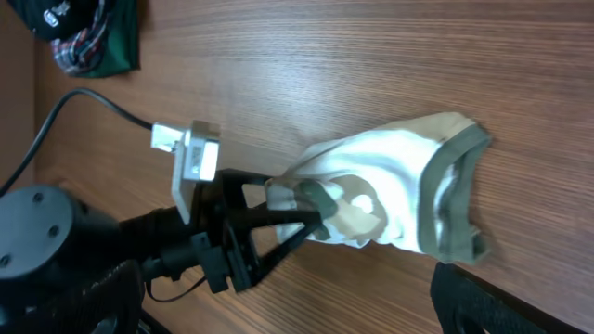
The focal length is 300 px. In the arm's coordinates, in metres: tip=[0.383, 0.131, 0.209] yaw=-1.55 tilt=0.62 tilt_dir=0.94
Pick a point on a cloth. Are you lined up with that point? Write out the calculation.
Cloth: pixel (399, 189)
Spot straight below the gripper: (404, 194)
Offset right in the image ~ -0.004 m
Offset up in the image ~ 0.004 m
Image right, in the arm's axes = (cos(yaw), sin(yaw)) = (cos(-1.55), sin(-1.55)) = (0.021, -1.000)
Image up, in the arm's axes = (-sin(yaw), cos(yaw)) = (1.000, 0.021)
Move = offset right * image right + offset up * image up = -0.004 * (0.021, -1.000) + 0.004 * (1.000, 0.021) = (0.004, 0.004) m
New position = tip + move = (0.383, 0.131) + (0.004, 0.004) = (0.387, 0.135) m
Length of the move = sqrt(0.004**2 + 0.004**2) = 0.006 m
Lined up (within 0.02 m)? 0.006 < 0.02, so yes
